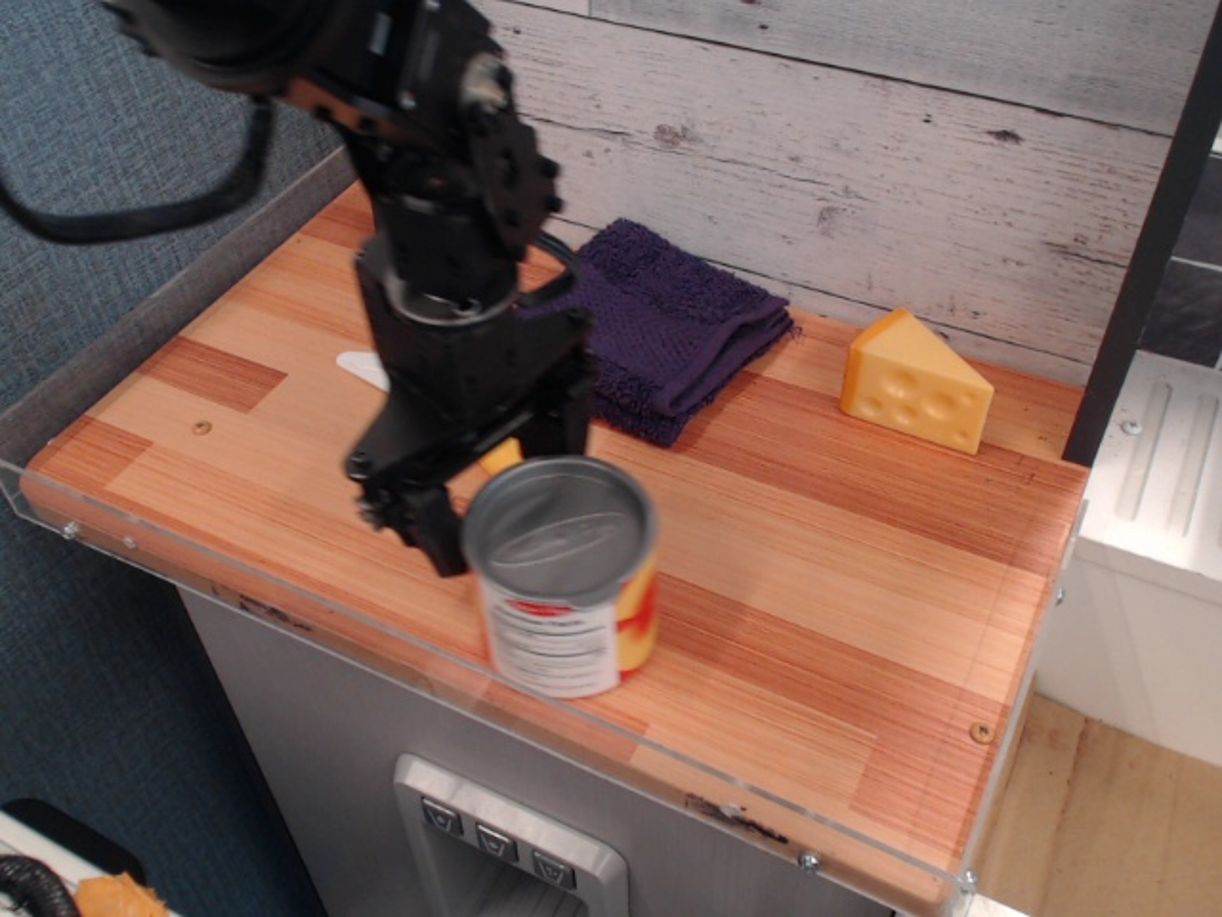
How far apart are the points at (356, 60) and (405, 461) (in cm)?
15.2
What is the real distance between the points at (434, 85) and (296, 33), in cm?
5.6
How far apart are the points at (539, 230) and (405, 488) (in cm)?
9.3
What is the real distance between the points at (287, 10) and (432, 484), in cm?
18.7
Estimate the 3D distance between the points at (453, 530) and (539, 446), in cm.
6.0
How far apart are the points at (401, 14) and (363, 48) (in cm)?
1.6
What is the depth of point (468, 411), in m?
0.369
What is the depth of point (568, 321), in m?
0.400
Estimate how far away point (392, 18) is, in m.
0.260
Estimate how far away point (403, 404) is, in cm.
37.6
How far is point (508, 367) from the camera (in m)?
0.372
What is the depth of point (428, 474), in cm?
37.9
